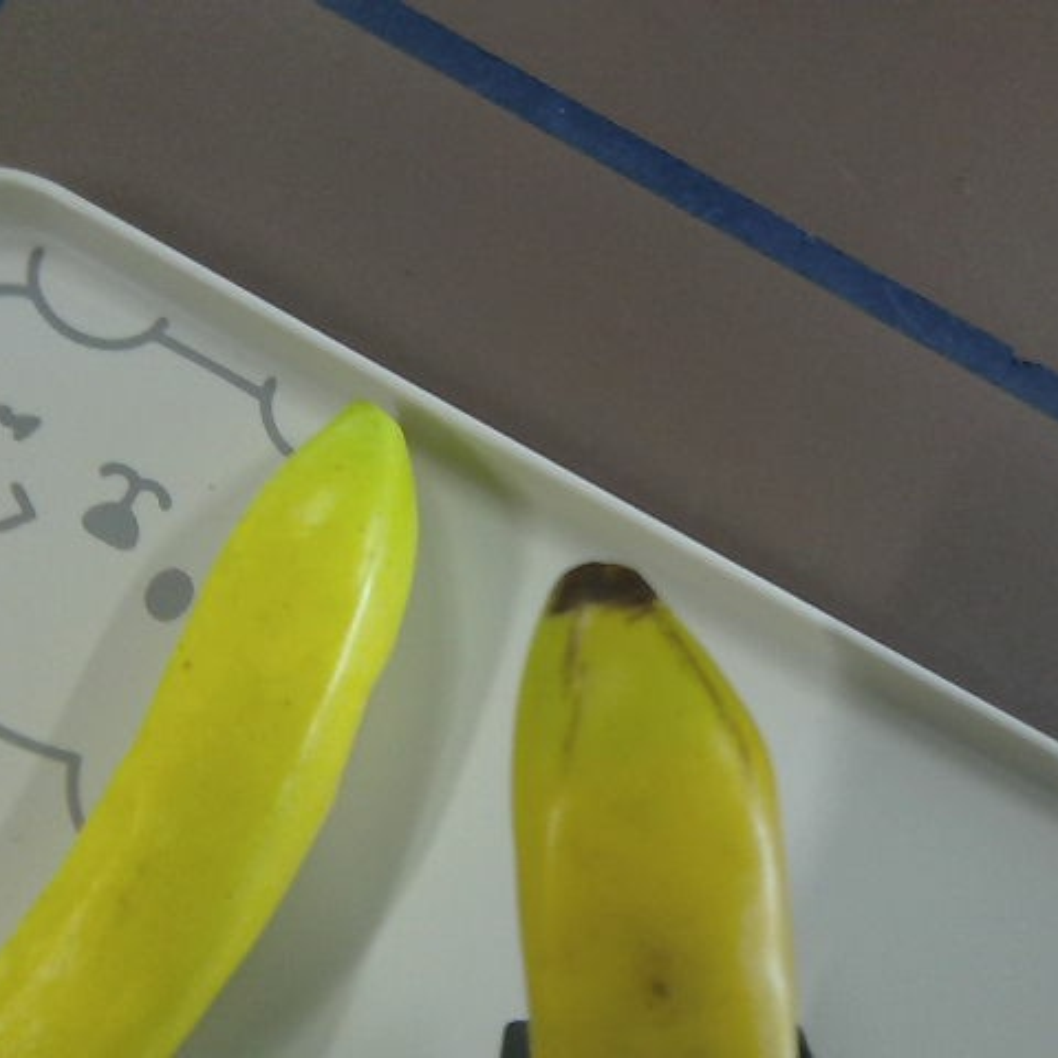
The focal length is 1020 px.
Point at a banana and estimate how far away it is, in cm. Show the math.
Pixel: (164, 893)
Opposite edges: (137, 738), (306, 855)
Span in pixels = sqrt((306 - 137)**2 + (855 - 738)**2) = 206 px
Real span ~ 3.5 cm
Depth = focal length * real span / span in pixels = 1020 * 3.5 / 206 = 17.3 cm
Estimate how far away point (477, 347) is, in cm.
22.0
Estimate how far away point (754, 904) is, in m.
0.12
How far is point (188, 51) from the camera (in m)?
0.22
